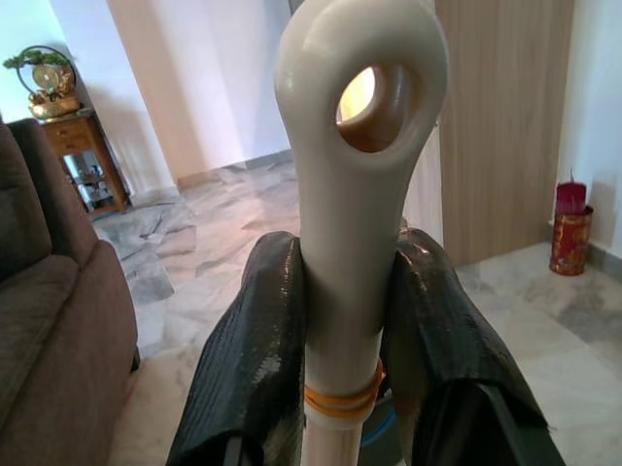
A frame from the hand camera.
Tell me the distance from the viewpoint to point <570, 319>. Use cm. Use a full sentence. Relative to the camera, point <570, 319> sits at a depth of 110.7 centimeters.
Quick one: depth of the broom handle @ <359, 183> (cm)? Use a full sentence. The broom handle @ <359, 183> is at a depth of 6.7 centimeters.
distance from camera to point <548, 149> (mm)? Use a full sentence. The estimated depth of point <548, 149> from the camera is 1284 millimeters.
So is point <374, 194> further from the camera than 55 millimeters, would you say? Yes
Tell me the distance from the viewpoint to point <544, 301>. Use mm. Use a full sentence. Point <544, 301> has a depth from the camera of 1195 millimeters.
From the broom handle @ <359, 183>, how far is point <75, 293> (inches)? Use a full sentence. The real-world distance between the broom handle @ <359, 183> and point <75, 293> is approximately 40.9 inches.
